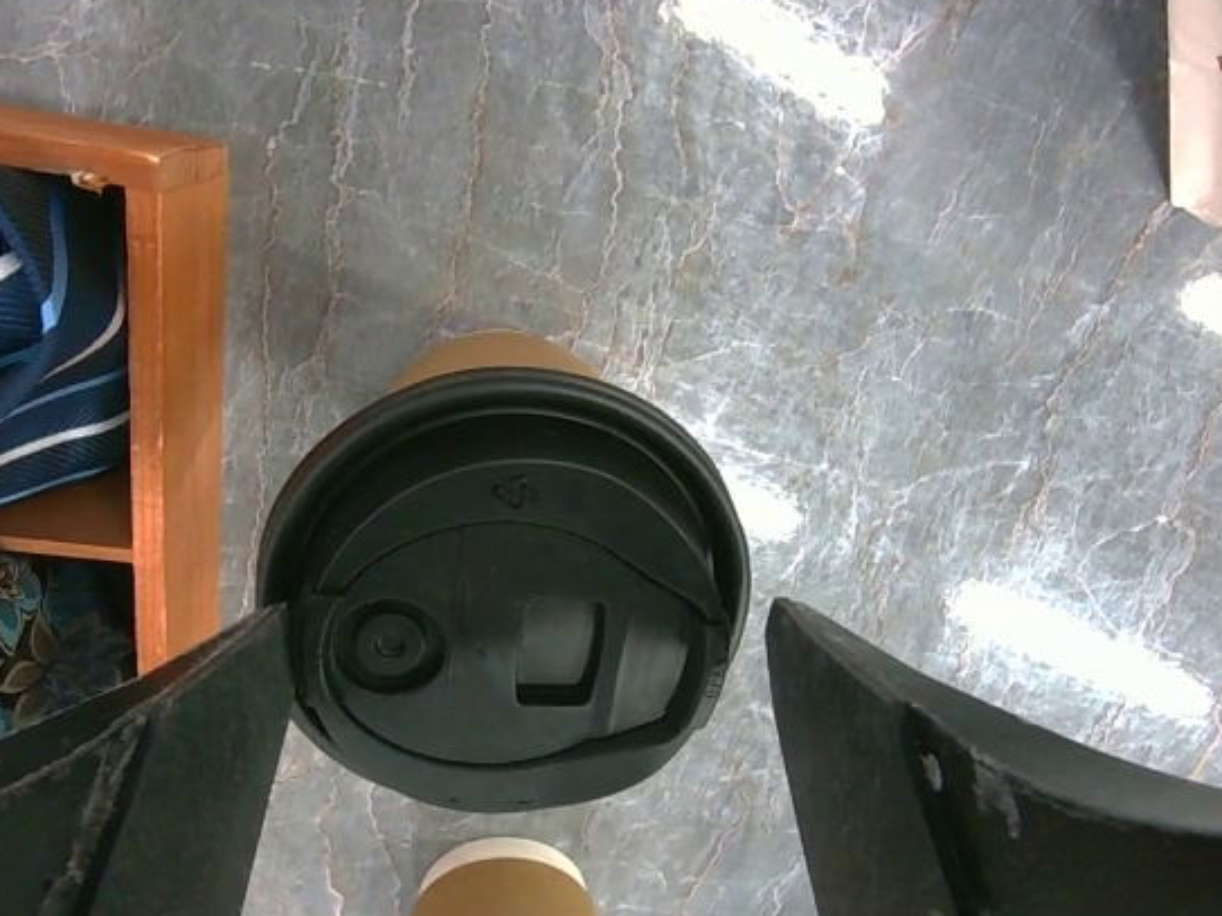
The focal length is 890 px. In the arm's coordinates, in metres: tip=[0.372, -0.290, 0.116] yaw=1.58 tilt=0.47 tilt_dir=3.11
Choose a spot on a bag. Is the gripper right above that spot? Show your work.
Bag: pixel (1209, 120)
Going straight down, the gripper lands at: (530, 622)
Gap right in the picture ≈ 0.172 m
Gap up in the picture ≈ 0.079 m
Picture right, in the arm's axes = (cos(yaw), sin(yaw)) = (cos(1.58), sin(1.58)) = (-0.009, 1.000)
Picture up, in the arm's axes = (-sin(yaw), cos(yaw)) = (-1.000, -0.009)
Move = gap right × picture right + gap up × picture up = 0.172 × (-0.009, 1.000) + 0.079 × (-1.000, -0.009) = (-0.081, 0.171) m
New position = tip + move = (0.372, -0.290) + (-0.081, 0.171) = (0.291, -0.119) m
Distance to move = √((-0.081)² + 0.171²) = 0.189 m
Lined up (within 0.02 m)? 0.189 ≥ 0.02, so no
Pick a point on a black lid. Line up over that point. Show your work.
Black lid: pixel (505, 554)
Going straight down, the gripper lands at: (530, 622)
Gap right in the picture ≈ -0.004 m
Gap up in the picture ≈ 0.014 m
Picture right, in the arm's axes = (cos(yaw), sin(yaw)) = (cos(1.58), sin(1.58)) = (-0.009, 1.000)
Picture up, in the arm's axes = (-sin(yaw), cos(yaw)) = (-1.000, -0.009)
Move = gap right × picture right + gap up × picture up = -0.004 × (-0.009, 1.000) + 0.014 × (-1.000, -0.009) = (-0.014, -0.004) m
New position = tip + move = (0.372, -0.290) + (-0.014, -0.004) = (0.358, -0.294) m
Distance to move = √((-0.014)² + (-0.004)²) = 0.015 m
Lined up before the move (within 0.02 m)? 0.015 < 0.02, so yes
